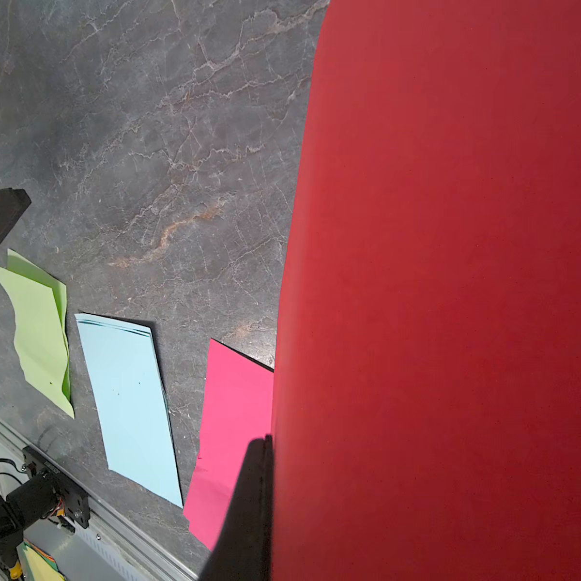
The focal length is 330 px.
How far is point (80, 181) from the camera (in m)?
0.247
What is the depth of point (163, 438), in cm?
28.5
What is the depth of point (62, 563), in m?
0.445
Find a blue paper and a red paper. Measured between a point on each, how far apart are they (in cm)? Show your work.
Blue paper: at (117, 344), depth ~ 27.6 cm
Red paper: at (240, 382), depth ~ 24.0 cm
Difference across the image ~ 10.9 cm
Depth difference = 27.6 - 24.0 = 3.6 cm
Total distance = sqrt(difference across the image**2 + depth difference**2) = sqrt(10.9**2 + 3.6**2) = 11.5 cm
